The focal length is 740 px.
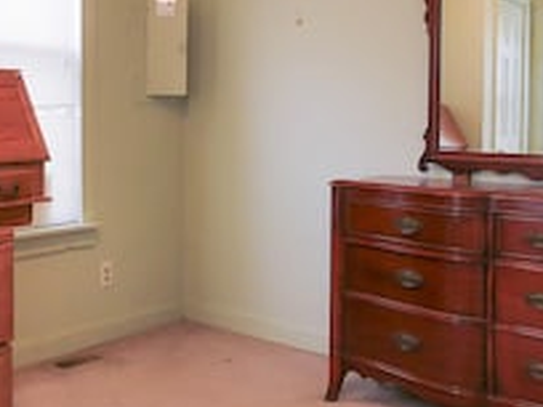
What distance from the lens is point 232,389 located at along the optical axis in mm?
3233

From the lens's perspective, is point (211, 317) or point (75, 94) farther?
point (211, 317)

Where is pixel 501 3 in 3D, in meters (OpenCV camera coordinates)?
(0.88, -0.82, 3.30)

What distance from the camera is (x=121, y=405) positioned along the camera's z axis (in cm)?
293

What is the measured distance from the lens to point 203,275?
4.15 meters

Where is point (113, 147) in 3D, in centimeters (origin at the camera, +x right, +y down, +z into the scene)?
(-81, -28, 368)

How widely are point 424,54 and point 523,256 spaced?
107cm

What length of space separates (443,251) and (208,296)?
153 centimetres

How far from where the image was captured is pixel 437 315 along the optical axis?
3.00 metres

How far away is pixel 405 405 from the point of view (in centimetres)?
326

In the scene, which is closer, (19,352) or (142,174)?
(19,352)

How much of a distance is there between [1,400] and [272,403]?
1203mm

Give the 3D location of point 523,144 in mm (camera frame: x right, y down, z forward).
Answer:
(926, -247, 3283)

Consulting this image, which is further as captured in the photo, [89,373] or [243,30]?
[243,30]

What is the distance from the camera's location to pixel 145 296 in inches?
156

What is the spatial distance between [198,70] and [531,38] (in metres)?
1.58

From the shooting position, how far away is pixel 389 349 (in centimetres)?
312

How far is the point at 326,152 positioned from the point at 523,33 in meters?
0.97

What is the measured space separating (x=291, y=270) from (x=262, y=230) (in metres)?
0.25

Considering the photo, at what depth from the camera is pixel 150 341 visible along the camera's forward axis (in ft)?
12.4

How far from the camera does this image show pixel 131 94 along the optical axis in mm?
3762
